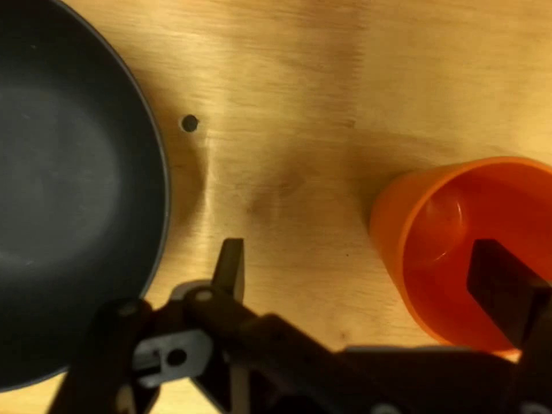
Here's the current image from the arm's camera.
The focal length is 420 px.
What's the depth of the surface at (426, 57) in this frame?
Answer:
about 22.9 cm
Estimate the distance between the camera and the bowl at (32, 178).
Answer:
about 23.2 cm
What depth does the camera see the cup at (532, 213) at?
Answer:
about 18.8 cm
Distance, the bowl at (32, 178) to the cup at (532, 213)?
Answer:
about 25.2 cm
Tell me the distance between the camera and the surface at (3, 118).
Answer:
about 22.6 cm
